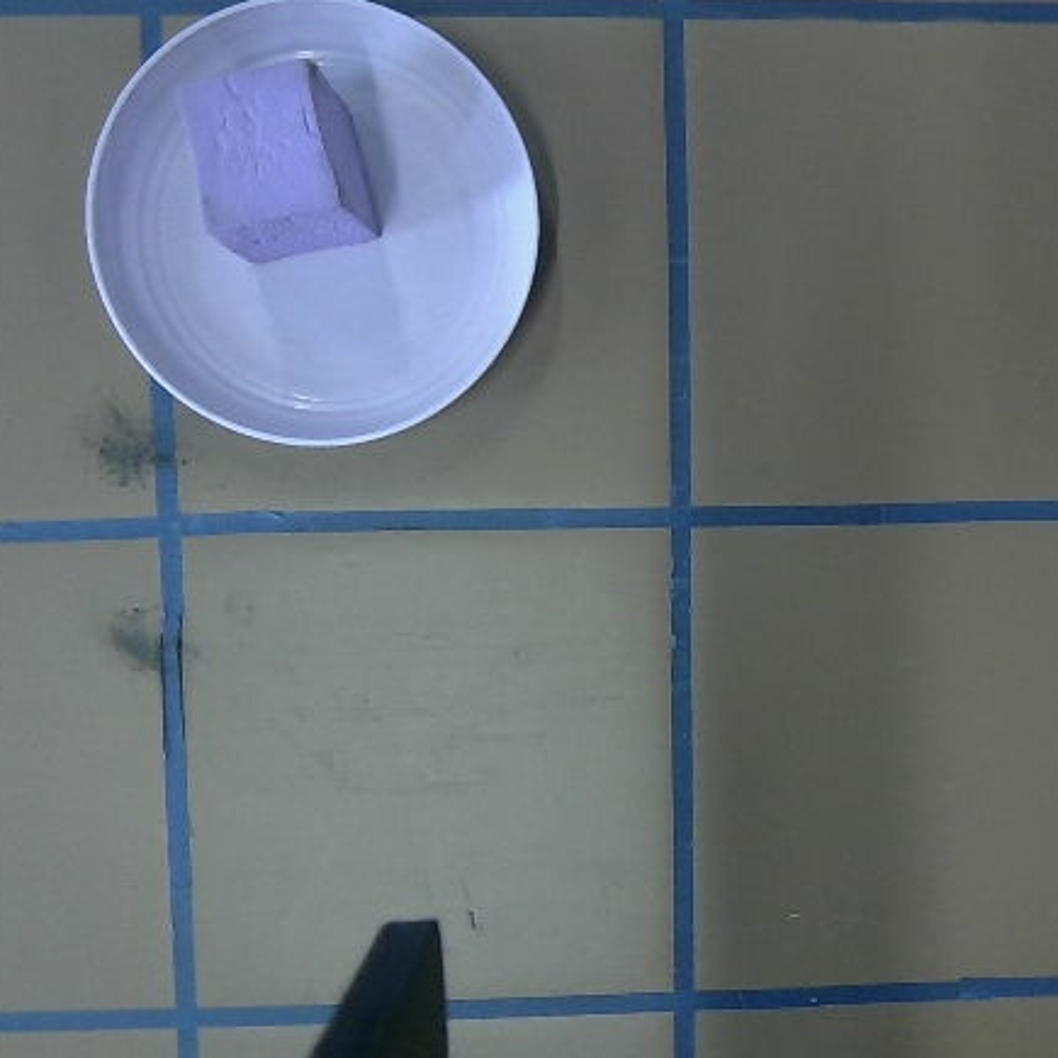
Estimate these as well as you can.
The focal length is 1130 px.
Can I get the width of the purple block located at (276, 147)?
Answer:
0.068 meters.
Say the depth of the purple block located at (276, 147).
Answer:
0.461 meters.
